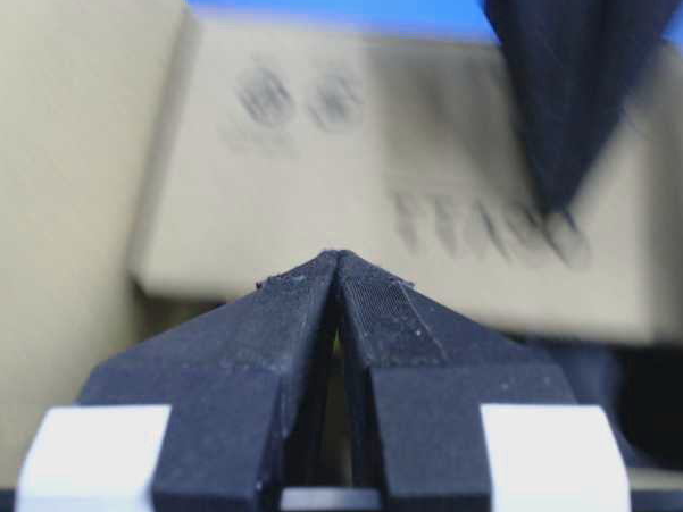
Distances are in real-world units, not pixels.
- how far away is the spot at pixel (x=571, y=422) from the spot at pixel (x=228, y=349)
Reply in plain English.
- I get 4.0 centimeters.
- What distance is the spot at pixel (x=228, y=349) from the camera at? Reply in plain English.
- It's roughly 8.7 centimeters from the lens.
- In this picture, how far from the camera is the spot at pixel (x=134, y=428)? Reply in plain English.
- Maybe 6.9 centimeters.
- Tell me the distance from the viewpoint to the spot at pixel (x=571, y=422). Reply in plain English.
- Depth: 7.0 centimeters.
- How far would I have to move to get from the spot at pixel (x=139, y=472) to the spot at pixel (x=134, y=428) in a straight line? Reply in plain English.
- Best guess: 0.6 centimeters.
